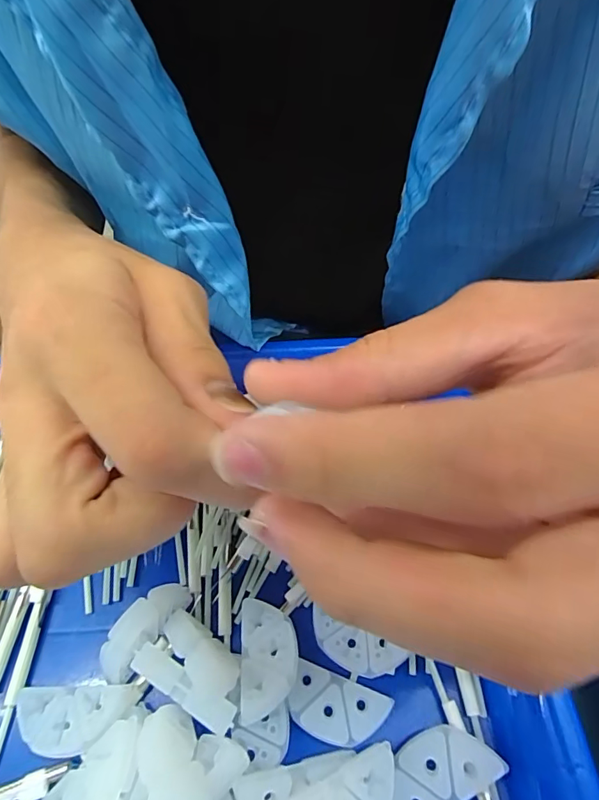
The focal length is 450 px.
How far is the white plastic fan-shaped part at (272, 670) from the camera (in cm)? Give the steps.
Edge pixels: (251, 598), (248, 726)
Physical size ≈ 4.5 cm
Size in pixels = √((251 - 248)² + (726 - 598)²) = 128 px
Depth = focal length × physical size / size in pixels = 450 × 4.5 / 128 = 15.8 cm
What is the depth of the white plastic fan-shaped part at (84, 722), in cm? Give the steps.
Edge pixels: (16, 703), (141, 695)
Physical size ≈ 4.2 cm
Size in pixels = √((141 - 16)² + (703 - 695)²) = 125 px
Depth = focal length × physical size / size in pixels = 450 × 4.2 / 125 = 15.1 cm
